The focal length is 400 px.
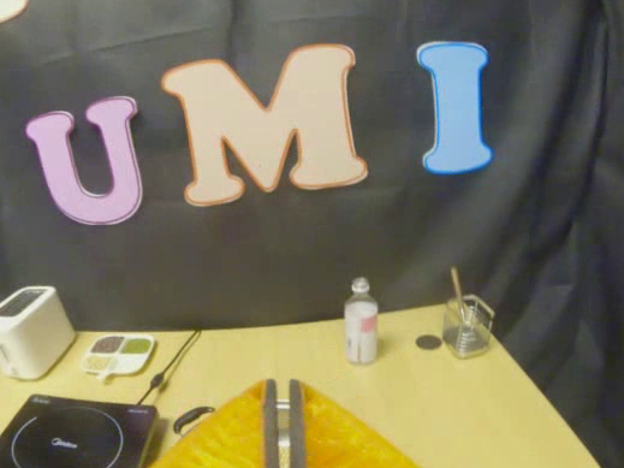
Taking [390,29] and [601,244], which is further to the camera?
[601,244]

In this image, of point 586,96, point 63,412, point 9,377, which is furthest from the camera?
point 586,96

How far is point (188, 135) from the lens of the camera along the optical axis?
2.287ft

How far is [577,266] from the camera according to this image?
0.84 meters

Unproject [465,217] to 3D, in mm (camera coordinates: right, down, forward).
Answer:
(346, -41, 812)

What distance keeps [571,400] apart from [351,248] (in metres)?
0.85

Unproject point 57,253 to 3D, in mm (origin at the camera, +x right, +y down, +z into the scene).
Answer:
(-606, 56, 771)

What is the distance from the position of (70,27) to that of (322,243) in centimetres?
78.0

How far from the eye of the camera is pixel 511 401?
21.10 inches

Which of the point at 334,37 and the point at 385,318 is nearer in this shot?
the point at 334,37

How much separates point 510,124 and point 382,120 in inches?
12.29

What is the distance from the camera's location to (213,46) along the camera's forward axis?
2.101ft

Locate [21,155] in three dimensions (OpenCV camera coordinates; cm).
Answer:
(-66.6, -20.3, 68.0)

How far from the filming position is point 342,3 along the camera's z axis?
636 mm

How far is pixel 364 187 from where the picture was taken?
30.19 inches

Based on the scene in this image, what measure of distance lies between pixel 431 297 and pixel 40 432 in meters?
0.88

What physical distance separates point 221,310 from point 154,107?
52.3 centimetres

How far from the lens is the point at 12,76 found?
60.1 cm

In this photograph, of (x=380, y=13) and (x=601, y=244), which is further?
(x=601, y=244)

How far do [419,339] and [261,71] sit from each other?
68.8cm

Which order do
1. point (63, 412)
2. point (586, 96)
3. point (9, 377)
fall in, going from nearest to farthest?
point (63, 412), point (9, 377), point (586, 96)

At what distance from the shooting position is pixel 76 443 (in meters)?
0.44

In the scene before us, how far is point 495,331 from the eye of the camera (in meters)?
0.91
